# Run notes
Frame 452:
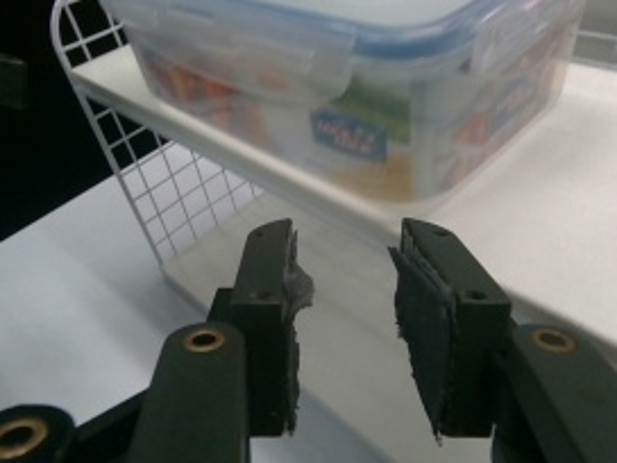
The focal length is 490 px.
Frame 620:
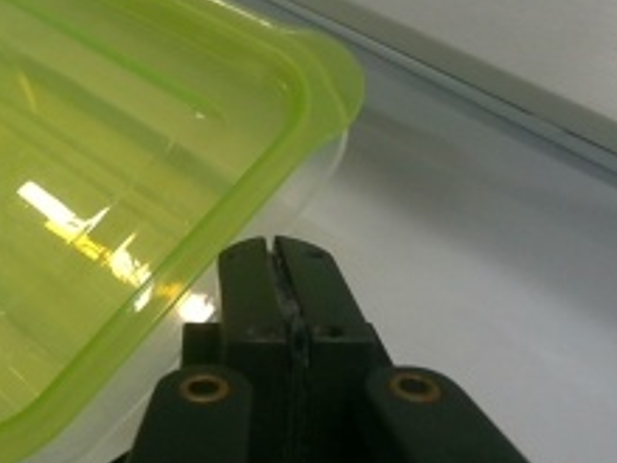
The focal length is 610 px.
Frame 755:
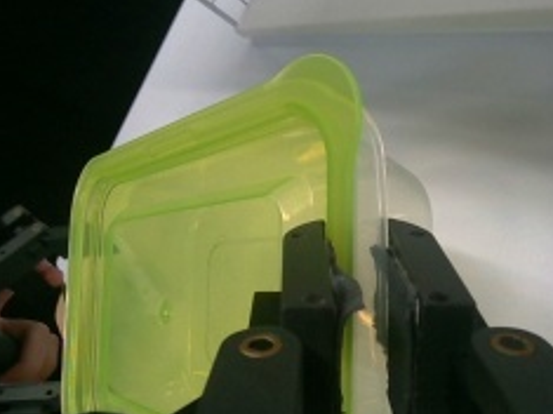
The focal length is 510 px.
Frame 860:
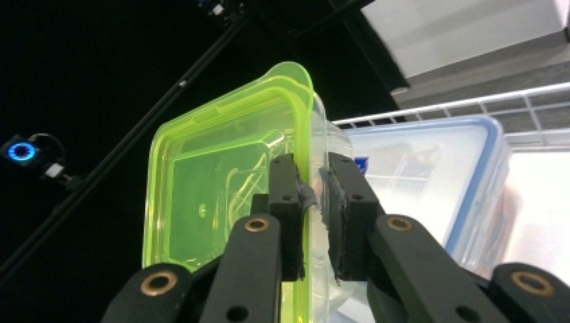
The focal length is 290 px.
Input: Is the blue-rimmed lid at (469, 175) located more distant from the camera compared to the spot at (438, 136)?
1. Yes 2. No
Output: 2
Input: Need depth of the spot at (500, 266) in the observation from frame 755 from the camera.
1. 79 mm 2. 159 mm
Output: 2
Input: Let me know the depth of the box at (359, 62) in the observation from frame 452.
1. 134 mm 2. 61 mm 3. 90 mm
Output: 1
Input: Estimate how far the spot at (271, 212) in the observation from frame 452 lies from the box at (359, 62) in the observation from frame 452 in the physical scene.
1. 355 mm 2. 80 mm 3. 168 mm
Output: 1
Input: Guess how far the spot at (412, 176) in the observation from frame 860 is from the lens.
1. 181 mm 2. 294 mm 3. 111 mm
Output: 1
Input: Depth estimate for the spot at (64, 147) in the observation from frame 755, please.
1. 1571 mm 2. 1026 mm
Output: 2
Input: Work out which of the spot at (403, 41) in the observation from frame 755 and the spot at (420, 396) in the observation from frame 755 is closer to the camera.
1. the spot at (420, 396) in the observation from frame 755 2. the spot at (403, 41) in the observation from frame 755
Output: 1
